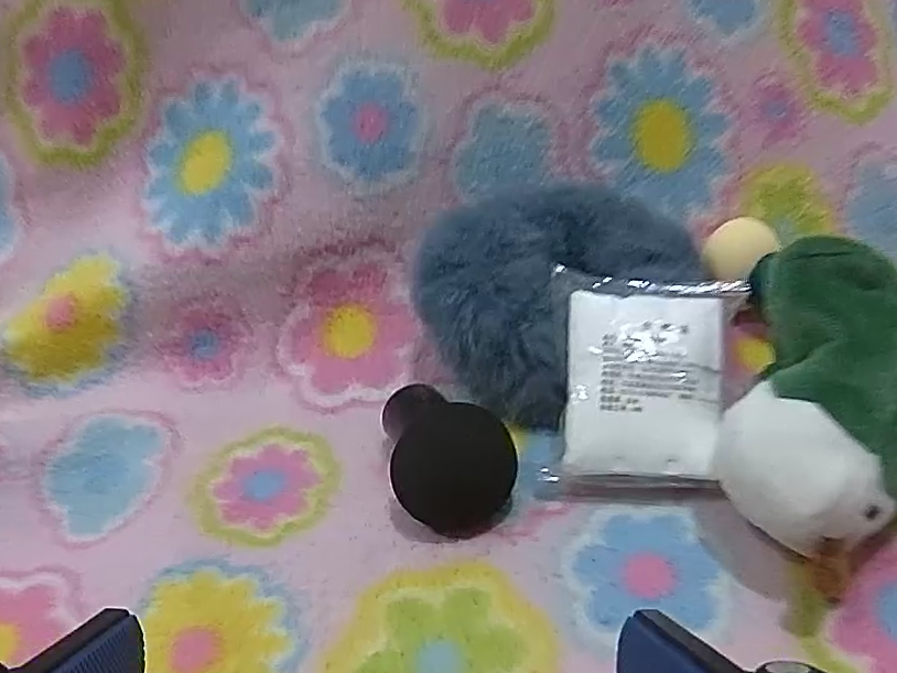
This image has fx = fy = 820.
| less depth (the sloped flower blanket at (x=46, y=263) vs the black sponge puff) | the black sponge puff |
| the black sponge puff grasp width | 3.9cm |
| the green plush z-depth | 18.2cm |
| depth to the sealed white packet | 23.2cm |
